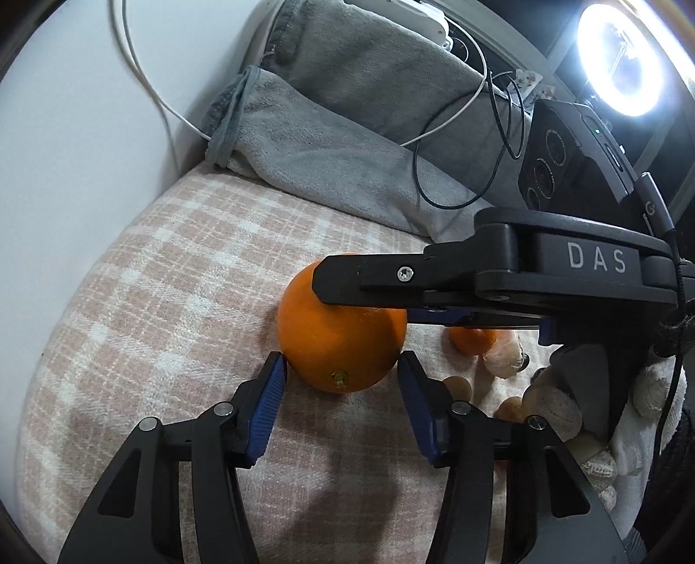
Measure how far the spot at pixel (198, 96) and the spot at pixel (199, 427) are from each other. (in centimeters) The real-world distance between the spot at pixel (198, 96) and the spot at pixel (199, 427) is approximately 24.4 centimeters.
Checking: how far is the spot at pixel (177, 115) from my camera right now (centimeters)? The z-distance from the camera to the spot at pixel (177, 115) is 14.4 centimeters.
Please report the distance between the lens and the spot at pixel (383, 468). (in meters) The estimated depth of the spot at pixel (383, 468) from the camera is 0.117 meters.
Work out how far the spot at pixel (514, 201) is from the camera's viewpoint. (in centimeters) In camera coordinates, the spot at pixel (514, 201) has a depth of 28.8 centimeters.
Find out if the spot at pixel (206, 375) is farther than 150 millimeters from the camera no
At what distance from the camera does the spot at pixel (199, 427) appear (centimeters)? Along the camera's viewing axis, the spot at pixel (199, 427) is 6.5 centimeters out.
